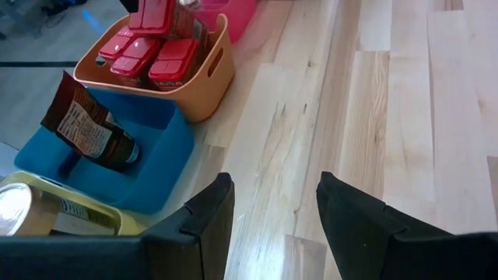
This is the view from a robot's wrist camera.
1. How far in front of the tool tip does the blue tray at <135, 190> sit along the tool axis, ignoring sideways offset?
Options: 5 centimeters | 12 centimeters | 3 centimeters | 7 centimeters
12 centimeters
2. What's the approach distance from the fingertips to the orange tray at <198, 97>?
Options: 34 centimeters | 14 centimeters | 22 centimeters | 9 centimeters
22 centimeters
3. State the up/down offset of the blue tray at <135, 190> from the gripper's pointing line in the end effector's frame.
Options: up by 7 centimeters | down by 7 centimeters
down by 7 centimeters
4. Please state the horizontal and vertical adjustment that aligns the gripper's axis with the orange tray at <198, 97>.
Options: left by 8 centimeters / up by 0 centimeters | right by 8 centimeters / up by 0 centimeters
left by 8 centimeters / up by 0 centimeters
5. The dark-tan packet: left or right of the hand?
Options: left | right
left
6. Looking at this frame, should the TCP go left to align with the blue tray at <135, 190>?
Options: Yes | No
Yes
7. How far ahead, along the approach direction, is the dark-tan packet from the gripper fingers?
Options: 36 centimeters | 17 centimeters
17 centimeters
